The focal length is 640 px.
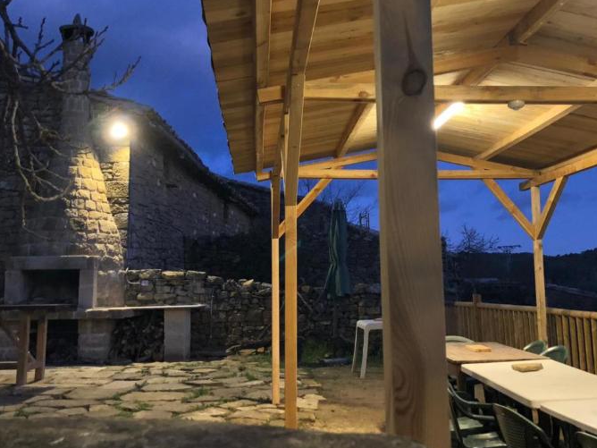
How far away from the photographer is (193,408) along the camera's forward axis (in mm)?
6702

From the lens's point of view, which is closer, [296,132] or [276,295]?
[296,132]

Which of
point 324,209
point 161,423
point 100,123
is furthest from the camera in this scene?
point 324,209

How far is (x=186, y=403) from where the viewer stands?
22.8 ft

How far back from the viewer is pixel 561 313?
745cm

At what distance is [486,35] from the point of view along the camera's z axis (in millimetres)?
4588

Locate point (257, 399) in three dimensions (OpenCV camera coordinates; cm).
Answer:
(-44, 194, 730)

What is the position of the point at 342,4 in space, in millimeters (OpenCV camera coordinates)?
(246, -1222, 3486)

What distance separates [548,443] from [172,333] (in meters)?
8.87

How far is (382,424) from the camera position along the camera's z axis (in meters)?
6.03

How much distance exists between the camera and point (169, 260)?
14.5 m

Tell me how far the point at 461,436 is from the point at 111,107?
33.2 ft

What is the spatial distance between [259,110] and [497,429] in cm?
285

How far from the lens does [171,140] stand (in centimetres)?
1358

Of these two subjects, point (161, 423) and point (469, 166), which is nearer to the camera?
point (161, 423)

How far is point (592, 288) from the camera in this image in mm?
18345

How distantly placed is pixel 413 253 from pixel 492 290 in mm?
13487

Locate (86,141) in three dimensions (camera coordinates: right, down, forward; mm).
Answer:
(-3917, -1542, 12179)

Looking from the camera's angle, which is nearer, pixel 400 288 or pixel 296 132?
pixel 400 288

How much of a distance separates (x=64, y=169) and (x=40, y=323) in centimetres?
342

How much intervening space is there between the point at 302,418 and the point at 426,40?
5291 mm

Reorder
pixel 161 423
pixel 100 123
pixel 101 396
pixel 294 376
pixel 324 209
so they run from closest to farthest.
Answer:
1. pixel 161 423
2. pixel 294 376
3. pixel 101 396
4. pixel 100 123
5. pixel 324 209

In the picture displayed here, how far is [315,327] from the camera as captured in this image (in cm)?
1156
